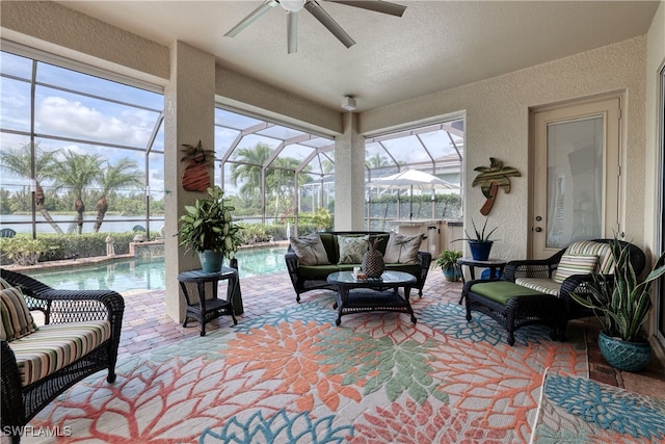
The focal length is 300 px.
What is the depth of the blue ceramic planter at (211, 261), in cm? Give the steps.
Endpoints: (199, 258), (223, 258)
Actual size ~ 26.6 cm
Apparent size = 223 - 199 = 24 px
Depth = focal length * actual size / apparent size = 300 * 26.6 / 24 = 332.5 cm
